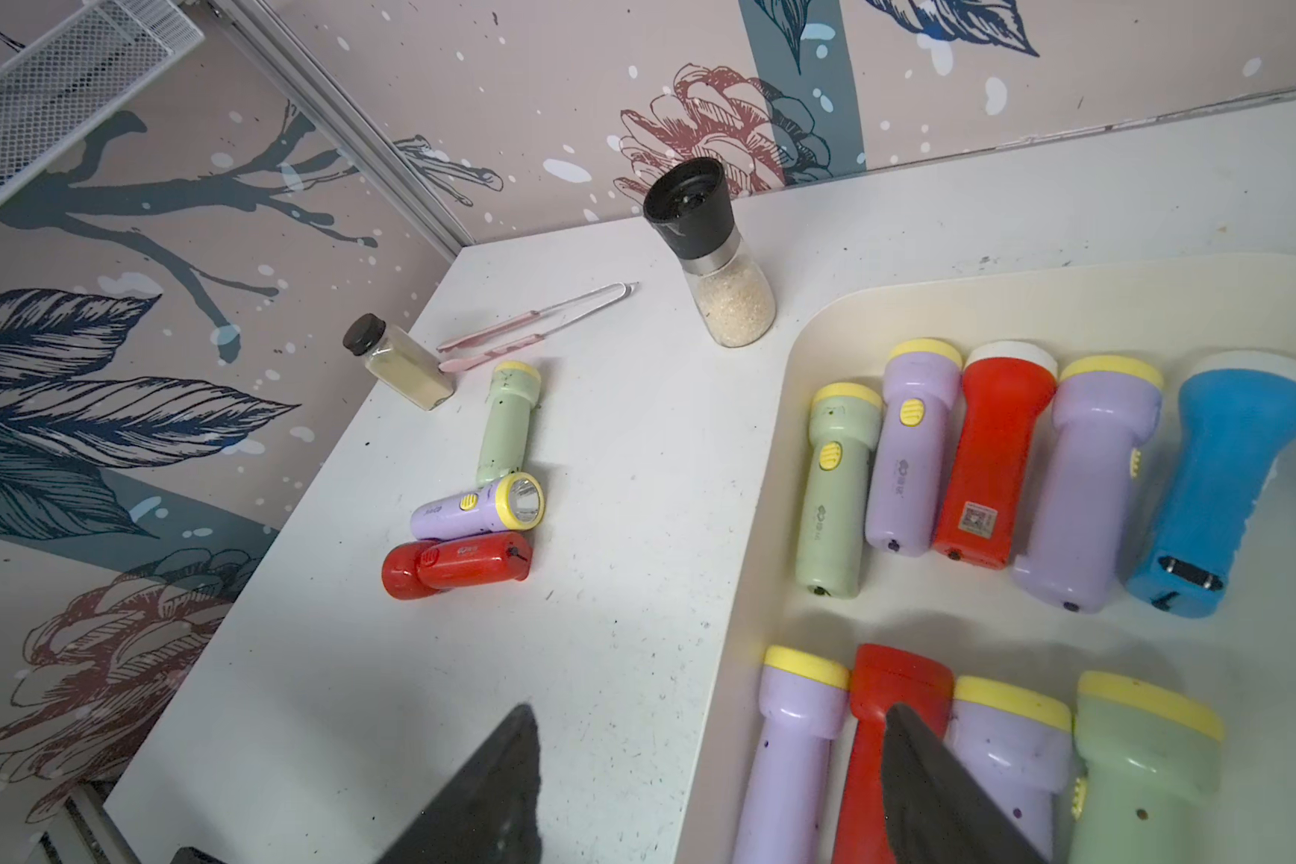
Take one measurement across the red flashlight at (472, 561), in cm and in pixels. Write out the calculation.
Physical span ≈ 12.6 cm
Endpoints: (381, 575), (531, 553)
Apparent span = √((531 - 381)² + (575 - 553)²) = 152 px
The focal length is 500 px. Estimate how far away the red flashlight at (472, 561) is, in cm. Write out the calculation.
Distance = focal length · physical span / apparent span = 500 · 12.6 / 152 = 41.4 cm
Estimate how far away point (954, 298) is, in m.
0.291
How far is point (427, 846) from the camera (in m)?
0.063
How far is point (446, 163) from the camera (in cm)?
68.8
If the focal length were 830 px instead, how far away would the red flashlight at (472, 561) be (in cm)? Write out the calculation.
Distance = focal length · physical span / apparent span = 830 · 12.6 / 152 = 68.8 cm
